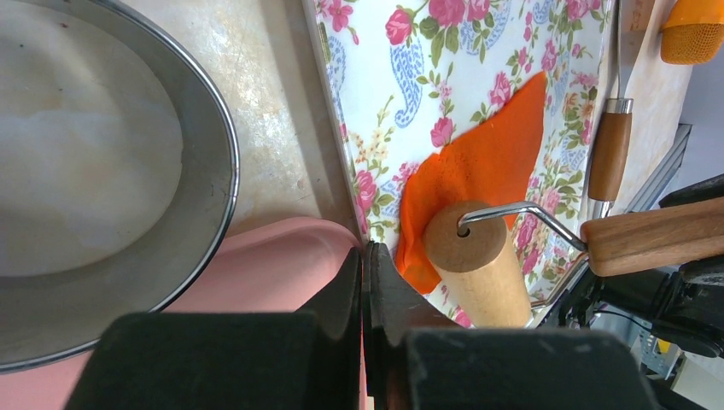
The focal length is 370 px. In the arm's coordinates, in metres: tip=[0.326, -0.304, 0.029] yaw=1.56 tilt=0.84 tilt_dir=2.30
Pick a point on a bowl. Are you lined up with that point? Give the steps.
Bowl: pixel (86, 171)
Where the gripper would land if lowered vertically: (344, 239)
Offset right in the picture ~ -0.083 m
Offset up in the picture ~ 0.044 m
Picture right, in the arm's axes = (cos(yaw), sin(yaw)) = (cos(1.56), sin(1.56)) = (0.011, 1.000)
Picture up, in the arm's axes = (-sin(yaw), cos(yaw)) = (-1.000, 0.011)
Move = offset right * picture right + offset up * picture up = -0.083 * (0.011, 1.000) + 0.044 * (-1.000, 0.011) = (-0.045, -0.083) m
Goal = tip + move = (0.326, -0.304) + (-0.045, -0.083) = (0.281, -0.387) m
Length of the move = sqrt((-0.045)**2 + (-0.083)**2) = 0.094 m
Lined up (within 0.02 m)? 0.094 >= 0.02, so no
